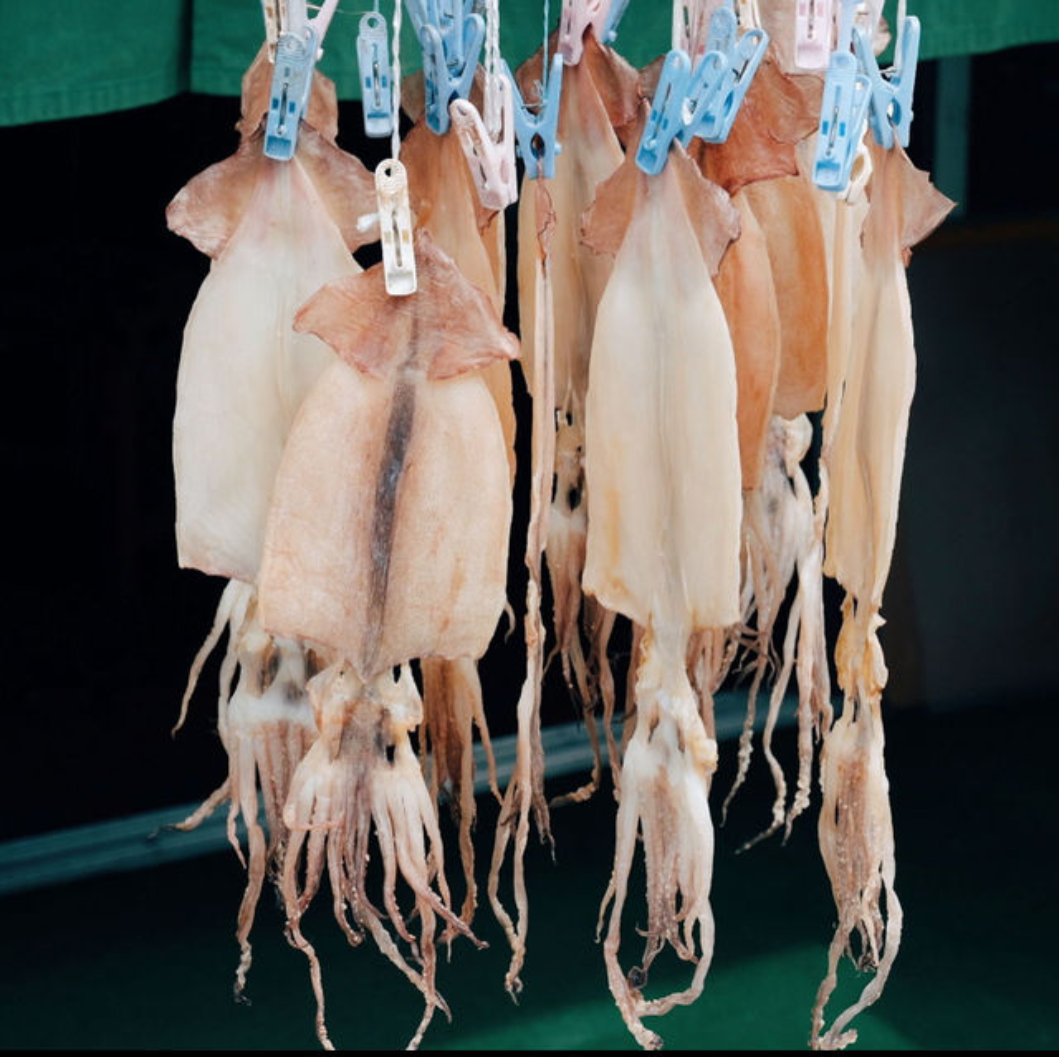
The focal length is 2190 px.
What's the distance to the clothespin located at 396,229 from the camera position, in cm? Return JSON.
=> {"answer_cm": 95.0}
Would the plastic clip located at 841,121 be more than 200 centimetres from the camera in this shot? Return JSON.
=> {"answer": false}
Estimate how far from the lens the pink clothespin located at 488,149 is. Measure in cm. Return JSON.
=> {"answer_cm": 97.7}
distance from camera to the dried squid located at 253,427, in cm? Return JSON.
=> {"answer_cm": 100.7}
Tell me by how much pixel 510,28 is farther from the camera than pixel 685,22. Measure in cm. Return JSON.
=> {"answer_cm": 30.0}
Can you tell how far pixel 854,634 is from the camera, in cm? Return JSON.
=> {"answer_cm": 109.8}
Give an estimate of the distance between the plastic clip located at 841,121 and the clothespin located at 396,229. Measure in cm. Return JSON.
=> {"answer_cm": 20.4}
